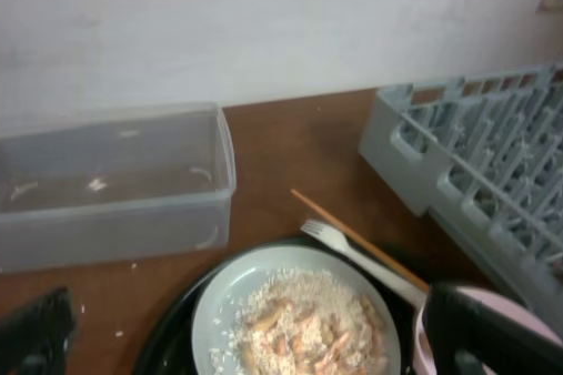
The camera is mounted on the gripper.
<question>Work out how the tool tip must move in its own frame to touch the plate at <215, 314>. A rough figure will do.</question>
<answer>Left by 3 cm; down by 19 cm; forward by 18 cm.</answer>
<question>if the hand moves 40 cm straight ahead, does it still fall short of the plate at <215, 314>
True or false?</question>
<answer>False.</answer>
